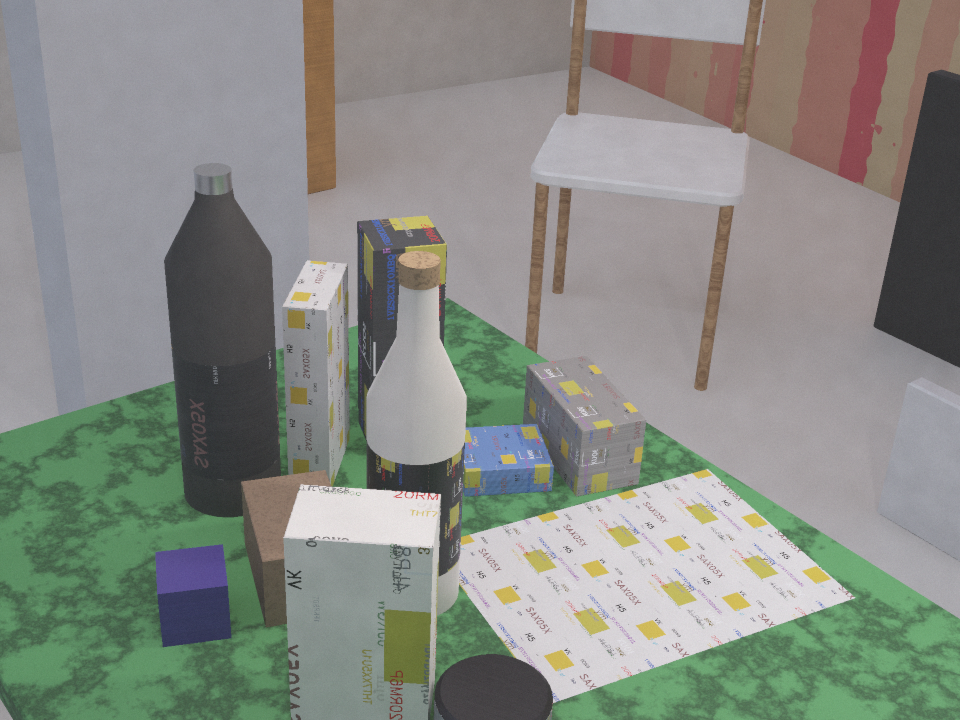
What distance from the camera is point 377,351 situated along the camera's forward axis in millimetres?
1169

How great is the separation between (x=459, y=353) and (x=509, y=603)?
1.396 feet

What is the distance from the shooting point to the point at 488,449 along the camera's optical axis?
1.19 meters

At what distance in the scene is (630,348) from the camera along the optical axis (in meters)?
2.93

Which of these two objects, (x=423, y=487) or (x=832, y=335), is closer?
(x=423, y=487)

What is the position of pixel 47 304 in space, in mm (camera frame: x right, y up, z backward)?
(-828, 106, -2434)

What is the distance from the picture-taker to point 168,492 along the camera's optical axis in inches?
45.75

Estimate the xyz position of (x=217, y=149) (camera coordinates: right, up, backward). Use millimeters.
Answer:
(-487, 391, -2360)

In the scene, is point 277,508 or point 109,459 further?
point 109,459

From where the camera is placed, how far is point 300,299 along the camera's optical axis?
1.09 metres

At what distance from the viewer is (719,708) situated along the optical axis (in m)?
0.95

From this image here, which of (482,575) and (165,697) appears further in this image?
(482,575)

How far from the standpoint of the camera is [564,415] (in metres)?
1.18

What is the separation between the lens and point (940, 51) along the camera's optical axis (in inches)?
140.27

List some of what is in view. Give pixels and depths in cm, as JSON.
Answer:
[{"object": "box", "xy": [317, 368], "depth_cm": 110.6}]

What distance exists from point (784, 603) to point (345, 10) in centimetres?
355.5

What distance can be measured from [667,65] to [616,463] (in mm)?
3596

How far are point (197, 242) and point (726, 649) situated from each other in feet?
1.75
